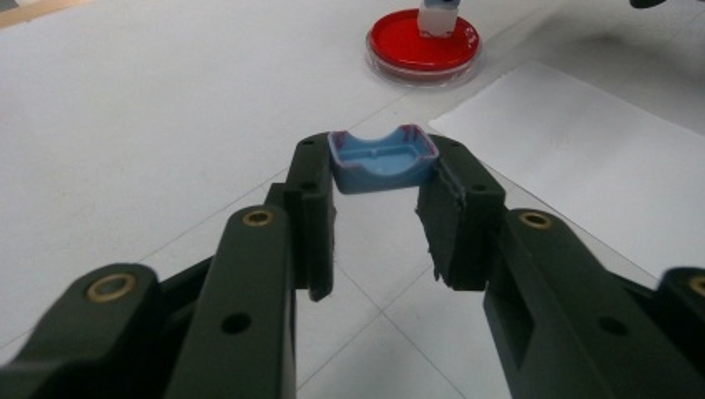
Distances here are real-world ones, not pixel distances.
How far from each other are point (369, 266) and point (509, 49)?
20.5 centimetres

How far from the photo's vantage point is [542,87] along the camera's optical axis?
0.237 meters

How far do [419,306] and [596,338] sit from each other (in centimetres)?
10.5

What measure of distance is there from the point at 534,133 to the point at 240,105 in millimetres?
182

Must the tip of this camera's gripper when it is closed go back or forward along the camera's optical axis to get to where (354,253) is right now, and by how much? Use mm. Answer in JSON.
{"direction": "forward", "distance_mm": 59}

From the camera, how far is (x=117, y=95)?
24.3 centimetres

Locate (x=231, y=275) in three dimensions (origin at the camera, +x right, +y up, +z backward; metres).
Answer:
(-0.020, -0.013, -0.061)

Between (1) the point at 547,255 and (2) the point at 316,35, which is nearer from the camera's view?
(1) the point at 547,255

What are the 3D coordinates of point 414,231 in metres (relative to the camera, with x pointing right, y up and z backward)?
(0.030, -0.015, -0.173)

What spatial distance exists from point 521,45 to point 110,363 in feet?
0.993

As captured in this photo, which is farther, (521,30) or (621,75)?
(521,30)

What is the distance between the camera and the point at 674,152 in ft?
0.653

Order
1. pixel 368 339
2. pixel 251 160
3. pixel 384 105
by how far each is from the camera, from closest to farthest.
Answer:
pixel 368 339 → pixel 251 160 → pixel 384 105

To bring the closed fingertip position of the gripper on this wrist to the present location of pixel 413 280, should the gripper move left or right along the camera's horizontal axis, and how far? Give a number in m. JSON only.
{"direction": "right", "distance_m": 0.022}

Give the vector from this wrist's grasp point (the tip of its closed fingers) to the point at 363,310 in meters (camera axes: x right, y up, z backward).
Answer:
(0.000, -0.051, -0.042)

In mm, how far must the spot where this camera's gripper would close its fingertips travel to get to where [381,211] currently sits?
74

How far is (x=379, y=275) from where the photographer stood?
6.28 inches

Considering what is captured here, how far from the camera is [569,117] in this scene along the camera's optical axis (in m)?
0.218

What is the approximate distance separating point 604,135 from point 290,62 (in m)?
0.208

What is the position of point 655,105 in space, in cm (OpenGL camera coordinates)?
(18.9, 5.9, -22.3)

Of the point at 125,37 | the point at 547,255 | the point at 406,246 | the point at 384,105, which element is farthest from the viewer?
the point at 125,37

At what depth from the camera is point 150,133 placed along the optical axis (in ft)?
0.718

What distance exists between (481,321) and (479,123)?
12.1cm

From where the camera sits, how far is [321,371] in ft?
0.446

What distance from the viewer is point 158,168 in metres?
0.201

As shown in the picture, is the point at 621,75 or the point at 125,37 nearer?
the point at 621,75

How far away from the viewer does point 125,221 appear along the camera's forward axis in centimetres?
18.0
